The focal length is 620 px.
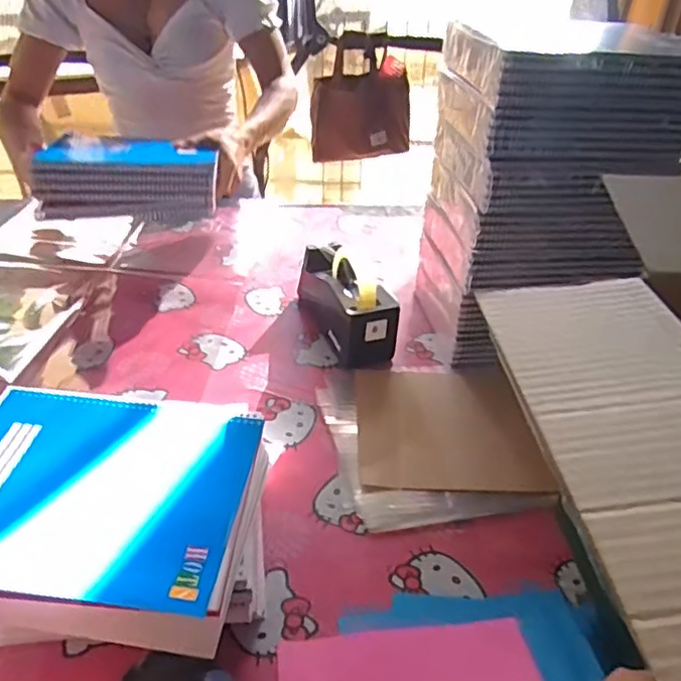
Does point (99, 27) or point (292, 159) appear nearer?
point (99, 27)

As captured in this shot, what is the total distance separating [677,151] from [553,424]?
1.657 feet

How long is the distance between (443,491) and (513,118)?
16.33 inches

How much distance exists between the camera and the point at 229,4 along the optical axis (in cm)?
115.9

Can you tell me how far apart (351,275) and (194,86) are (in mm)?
611

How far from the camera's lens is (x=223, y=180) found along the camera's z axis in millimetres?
971

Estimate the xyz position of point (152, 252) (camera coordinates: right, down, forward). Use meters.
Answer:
(-0.330, -0.155, 1.090)

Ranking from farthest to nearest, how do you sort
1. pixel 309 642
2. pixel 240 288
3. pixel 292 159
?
1. pixel 292 159
2. pixel 240 288
3. pixel 309 642

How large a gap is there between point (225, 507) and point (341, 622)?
0.159 m

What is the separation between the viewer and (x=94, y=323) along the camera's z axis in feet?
3.460

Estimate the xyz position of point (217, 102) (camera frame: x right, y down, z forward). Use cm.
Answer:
(-24.9, -48.1, 125.2)

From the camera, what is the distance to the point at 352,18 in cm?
169.1

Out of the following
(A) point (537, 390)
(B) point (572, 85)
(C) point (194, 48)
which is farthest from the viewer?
(C) point (194, 48)

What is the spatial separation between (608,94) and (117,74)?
94.6cm

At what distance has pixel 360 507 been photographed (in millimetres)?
661

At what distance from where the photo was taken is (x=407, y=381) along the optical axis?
824 millimetres

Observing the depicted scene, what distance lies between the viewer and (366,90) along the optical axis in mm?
1714

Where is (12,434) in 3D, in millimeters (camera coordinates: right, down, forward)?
(-294, 84, 557)

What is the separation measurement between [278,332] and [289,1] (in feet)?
5.315

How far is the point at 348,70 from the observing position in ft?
5.549

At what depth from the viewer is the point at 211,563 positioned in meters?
0.465

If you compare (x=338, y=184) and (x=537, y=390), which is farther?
(x=338, y=184)

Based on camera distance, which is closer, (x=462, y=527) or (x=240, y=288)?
(x=462, y=527)
